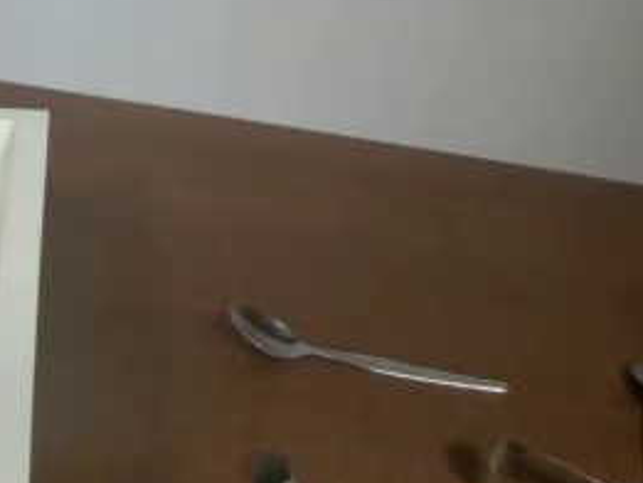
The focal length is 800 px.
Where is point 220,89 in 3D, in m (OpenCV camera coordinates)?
(-0.079, -0.118, 0.611)

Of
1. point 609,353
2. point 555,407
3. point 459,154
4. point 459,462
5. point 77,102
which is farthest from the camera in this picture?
point 459,154

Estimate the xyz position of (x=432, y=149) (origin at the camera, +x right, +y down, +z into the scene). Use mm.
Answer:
(86, -74, 643)

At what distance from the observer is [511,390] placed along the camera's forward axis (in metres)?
0.403

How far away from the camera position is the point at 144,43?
590 mm

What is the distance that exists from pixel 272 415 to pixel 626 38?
1.372 ft

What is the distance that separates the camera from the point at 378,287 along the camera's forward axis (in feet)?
1.495

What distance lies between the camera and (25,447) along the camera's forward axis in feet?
0.806

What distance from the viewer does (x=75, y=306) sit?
38.7cm

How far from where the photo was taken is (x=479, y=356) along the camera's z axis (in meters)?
0.421

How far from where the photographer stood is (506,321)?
1.486 feet

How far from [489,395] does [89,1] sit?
397 millimetres

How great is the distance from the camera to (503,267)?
50.3 centimetres

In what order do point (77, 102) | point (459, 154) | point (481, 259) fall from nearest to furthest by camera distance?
point (481, 259)
point (77, 102)
point (459, 154)

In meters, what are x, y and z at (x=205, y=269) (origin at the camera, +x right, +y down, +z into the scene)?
(-0.064, 0.015, 0.438)

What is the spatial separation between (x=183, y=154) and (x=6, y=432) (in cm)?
32.5

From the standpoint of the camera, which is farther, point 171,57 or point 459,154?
point 459,154

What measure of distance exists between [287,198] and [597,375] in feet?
0.697

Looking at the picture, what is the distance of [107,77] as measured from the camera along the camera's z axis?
602 millimetres

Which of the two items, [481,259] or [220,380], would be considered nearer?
[220,380]

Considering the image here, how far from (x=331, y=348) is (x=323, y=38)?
0.282 m

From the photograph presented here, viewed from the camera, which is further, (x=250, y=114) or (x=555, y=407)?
(x=250, y=114)

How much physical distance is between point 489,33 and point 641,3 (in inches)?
4.30
